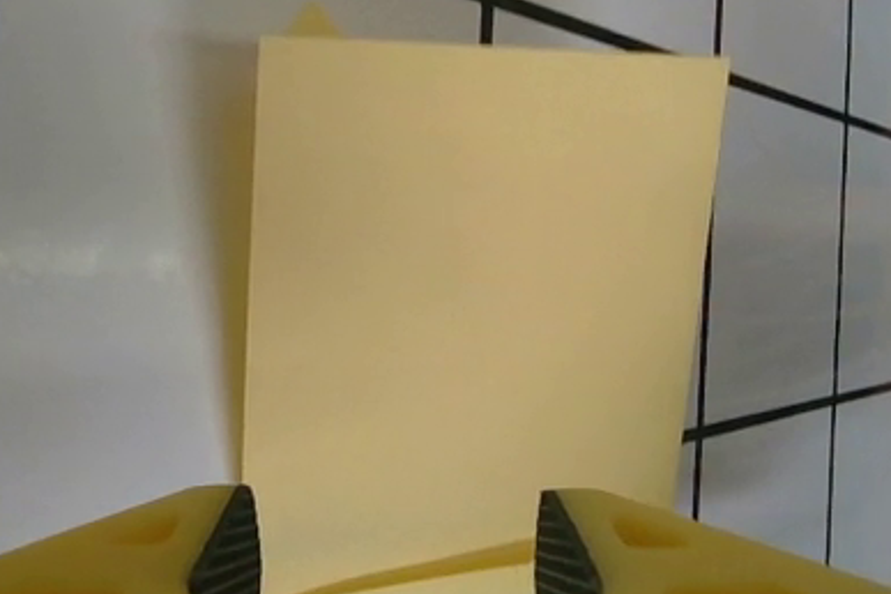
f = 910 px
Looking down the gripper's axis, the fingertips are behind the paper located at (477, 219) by 80 mm.
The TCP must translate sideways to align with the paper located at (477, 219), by 15 mm to the right.
